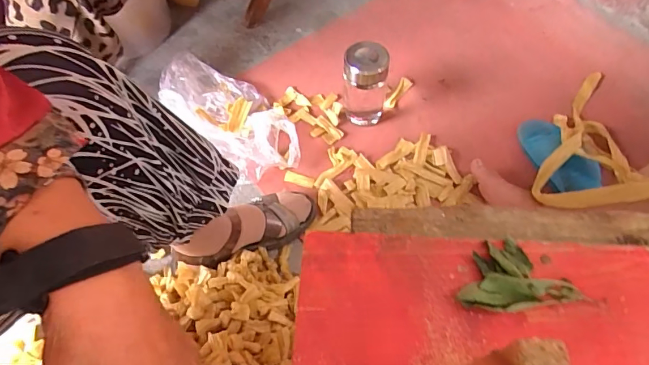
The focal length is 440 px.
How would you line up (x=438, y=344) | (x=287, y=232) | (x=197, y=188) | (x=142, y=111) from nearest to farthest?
(x=438, y=344) < (x=142, y=111) < (x=197, y=188) < (x=287, y=232)

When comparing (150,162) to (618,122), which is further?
(618,122)

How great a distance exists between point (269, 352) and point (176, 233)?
0.190 meters

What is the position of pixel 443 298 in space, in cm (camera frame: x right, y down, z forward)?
(6.7, 6.5, 24.5)

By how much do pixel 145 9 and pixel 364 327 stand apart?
0.822 m

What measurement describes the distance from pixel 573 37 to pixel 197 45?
2.626 ft

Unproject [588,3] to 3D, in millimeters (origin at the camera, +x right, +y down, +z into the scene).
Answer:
(606, -411, 1005)

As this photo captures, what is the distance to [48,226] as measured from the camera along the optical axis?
22.6 centimetres

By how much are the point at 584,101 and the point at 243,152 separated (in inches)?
25.92

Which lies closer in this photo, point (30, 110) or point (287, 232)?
point (30, 110)

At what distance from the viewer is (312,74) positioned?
2.908ft

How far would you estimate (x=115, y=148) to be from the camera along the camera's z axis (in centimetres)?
36.8

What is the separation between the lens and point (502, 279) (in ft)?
0.797

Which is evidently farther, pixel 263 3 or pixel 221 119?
pixel 263 3

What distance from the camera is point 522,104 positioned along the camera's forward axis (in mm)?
833

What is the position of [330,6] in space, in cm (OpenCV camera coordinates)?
(1.4, -42.1, 105.3)

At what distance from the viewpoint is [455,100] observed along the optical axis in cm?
85.9

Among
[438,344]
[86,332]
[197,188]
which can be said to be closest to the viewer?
[86,332]

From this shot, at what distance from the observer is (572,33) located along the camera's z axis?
3.071ft

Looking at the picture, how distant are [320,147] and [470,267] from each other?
585mm

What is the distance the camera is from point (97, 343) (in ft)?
0.696

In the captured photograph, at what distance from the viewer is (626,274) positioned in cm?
25.0

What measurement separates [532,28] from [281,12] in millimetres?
548
